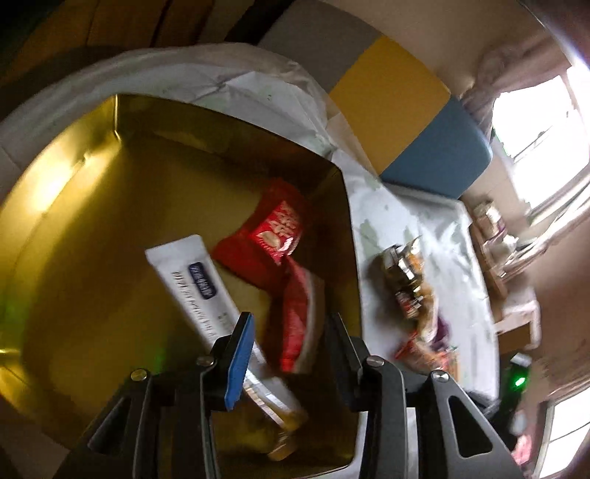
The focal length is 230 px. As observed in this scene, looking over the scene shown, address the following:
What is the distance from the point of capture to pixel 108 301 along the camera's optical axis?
11.3 cm

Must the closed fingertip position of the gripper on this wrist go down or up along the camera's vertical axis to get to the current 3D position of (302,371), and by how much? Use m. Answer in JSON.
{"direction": "down", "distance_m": 0.042}

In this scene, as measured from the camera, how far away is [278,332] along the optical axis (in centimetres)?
16.2

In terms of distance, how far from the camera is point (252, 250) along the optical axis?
0.546ft

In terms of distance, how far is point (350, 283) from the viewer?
16.4cm

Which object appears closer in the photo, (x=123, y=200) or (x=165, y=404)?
(x=165, y=404)

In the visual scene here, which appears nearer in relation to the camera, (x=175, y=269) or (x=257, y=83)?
(x=175, y=269)

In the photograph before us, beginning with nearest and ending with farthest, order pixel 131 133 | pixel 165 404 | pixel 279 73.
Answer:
pixel 165 404 < pixel 131 133 < pixel 279 73

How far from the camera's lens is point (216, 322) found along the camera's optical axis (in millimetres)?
137

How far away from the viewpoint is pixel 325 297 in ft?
0.60

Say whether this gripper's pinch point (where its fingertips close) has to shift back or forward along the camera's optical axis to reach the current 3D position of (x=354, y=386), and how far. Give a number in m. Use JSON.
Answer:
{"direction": "back", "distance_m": 0.062}

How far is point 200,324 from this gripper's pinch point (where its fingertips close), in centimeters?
5.6

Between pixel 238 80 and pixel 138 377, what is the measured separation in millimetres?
451

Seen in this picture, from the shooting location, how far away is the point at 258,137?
20.1 cm

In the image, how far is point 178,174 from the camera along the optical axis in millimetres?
182

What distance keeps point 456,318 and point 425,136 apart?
71.3 centimetres

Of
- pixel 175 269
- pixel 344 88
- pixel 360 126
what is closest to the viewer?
pixel 175 269

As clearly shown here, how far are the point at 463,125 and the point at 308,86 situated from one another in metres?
0.65

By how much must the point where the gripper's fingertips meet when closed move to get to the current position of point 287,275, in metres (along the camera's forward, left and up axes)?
(0.039, 0.002, 0.021)

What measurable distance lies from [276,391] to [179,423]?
95mm

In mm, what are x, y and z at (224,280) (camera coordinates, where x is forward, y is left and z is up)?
(160, 48, -17)

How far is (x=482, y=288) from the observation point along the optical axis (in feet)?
1.93

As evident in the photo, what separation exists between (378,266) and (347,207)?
11.5 cm

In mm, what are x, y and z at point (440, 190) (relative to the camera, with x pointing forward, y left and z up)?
(814, -664, 295)

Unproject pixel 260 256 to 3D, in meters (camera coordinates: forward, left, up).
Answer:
(0.168, 0.022, 0.001)

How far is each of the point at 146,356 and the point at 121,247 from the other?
0.08m

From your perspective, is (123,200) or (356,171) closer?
(123,200)
